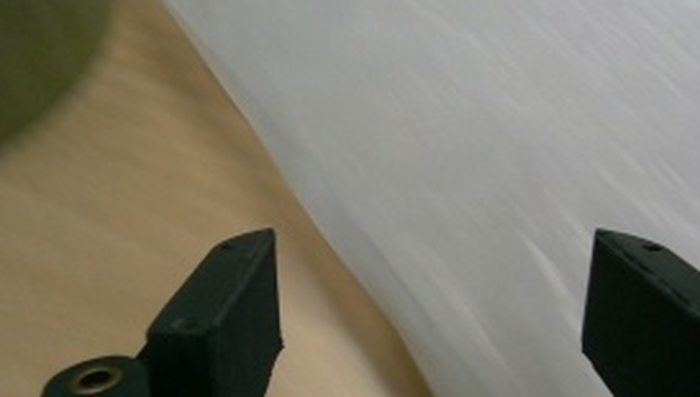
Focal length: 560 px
1. Which is more close to camera, pixel (488, 316) or pixel (242, 198)? Reply in plain English.
Pixel (488, 316) is nearer.
2. Identify whichever of the bag at (614, 124) and pixel (467, 262) lies farther from the camera. Reply in plain English.
That's the bag at (614, 124).
3. is pixel (491, 306) behind pixel (442, 101) depth-wise
Return a boolean.
false
